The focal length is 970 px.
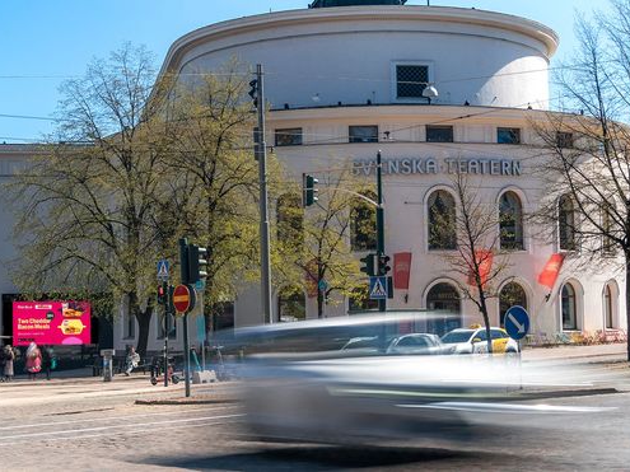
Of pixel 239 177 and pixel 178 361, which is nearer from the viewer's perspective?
pixel 239 177

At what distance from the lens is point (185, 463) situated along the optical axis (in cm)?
1247

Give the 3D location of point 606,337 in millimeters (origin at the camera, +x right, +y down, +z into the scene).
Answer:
(15767, 5508, 52342)

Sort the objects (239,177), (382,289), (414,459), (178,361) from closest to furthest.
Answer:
(414,459)
(382,289)
(239,177)
(178,361)

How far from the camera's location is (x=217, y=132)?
121ft

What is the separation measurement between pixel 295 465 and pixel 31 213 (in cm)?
3089

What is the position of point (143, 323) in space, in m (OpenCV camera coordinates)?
(-7.34, 3.75, 41.66)

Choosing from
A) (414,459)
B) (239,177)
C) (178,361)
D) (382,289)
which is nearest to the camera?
(414,459)

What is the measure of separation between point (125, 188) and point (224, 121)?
4.78m

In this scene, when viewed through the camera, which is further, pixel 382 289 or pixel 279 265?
pixel 279 265

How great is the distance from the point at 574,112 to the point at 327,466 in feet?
87.7

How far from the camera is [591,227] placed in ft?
158

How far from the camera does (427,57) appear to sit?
52.6 m

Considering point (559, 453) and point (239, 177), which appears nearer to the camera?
point (559, 453)

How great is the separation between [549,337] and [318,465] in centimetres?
4090

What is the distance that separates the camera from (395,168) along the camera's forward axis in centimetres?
4866

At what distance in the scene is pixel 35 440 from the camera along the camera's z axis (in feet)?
52.6

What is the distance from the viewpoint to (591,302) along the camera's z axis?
53.5 meters

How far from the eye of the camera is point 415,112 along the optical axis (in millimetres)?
49329

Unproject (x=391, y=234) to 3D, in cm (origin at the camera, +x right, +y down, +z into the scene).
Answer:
(386, -6, 4910)

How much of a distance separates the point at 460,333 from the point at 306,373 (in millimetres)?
24007

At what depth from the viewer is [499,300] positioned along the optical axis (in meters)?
50.2

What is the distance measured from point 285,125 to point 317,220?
6.80m
